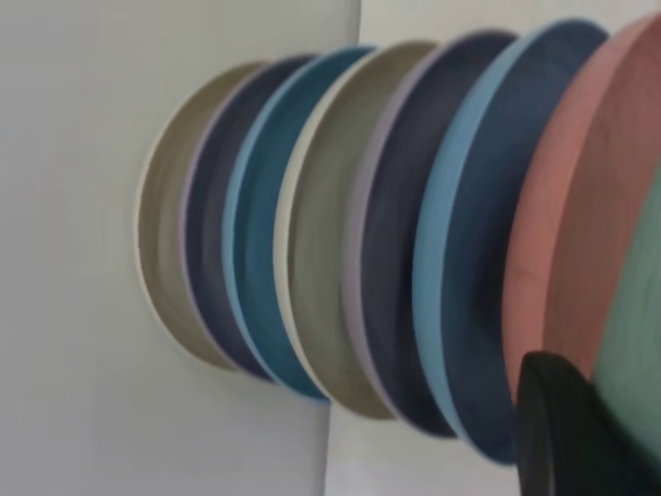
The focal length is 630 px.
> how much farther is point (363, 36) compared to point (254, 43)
2.9 inches
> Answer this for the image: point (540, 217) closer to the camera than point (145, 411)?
Yes
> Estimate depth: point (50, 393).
12.6 inches
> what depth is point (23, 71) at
11.6 inches
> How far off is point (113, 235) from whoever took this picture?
12.9 inches
